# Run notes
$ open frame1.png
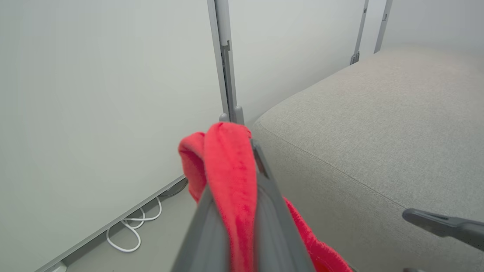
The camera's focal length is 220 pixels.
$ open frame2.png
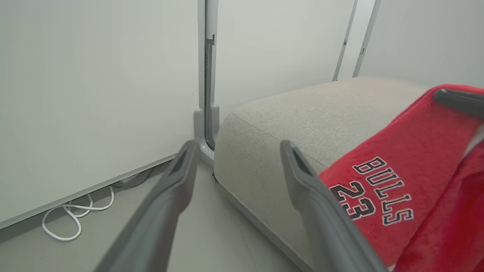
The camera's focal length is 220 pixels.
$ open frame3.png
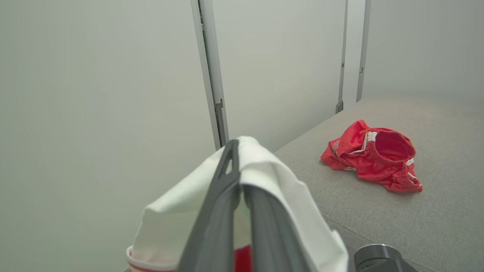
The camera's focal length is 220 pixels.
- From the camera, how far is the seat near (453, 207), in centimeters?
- approx. 39.6cm
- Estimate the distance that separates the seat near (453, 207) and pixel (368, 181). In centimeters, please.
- approx. 15.6cm
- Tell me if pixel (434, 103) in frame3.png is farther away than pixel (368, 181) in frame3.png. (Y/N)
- Y
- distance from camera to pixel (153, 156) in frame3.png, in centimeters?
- approx. 65.2cm
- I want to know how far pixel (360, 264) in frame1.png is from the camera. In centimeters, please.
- approx. 44.0cm
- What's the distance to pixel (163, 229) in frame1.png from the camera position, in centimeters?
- approx. 72.2cm
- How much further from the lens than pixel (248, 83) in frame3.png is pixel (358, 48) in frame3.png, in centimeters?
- approx. 40.0cm
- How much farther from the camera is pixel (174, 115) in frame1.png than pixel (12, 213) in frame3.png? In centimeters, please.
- 24.0cm
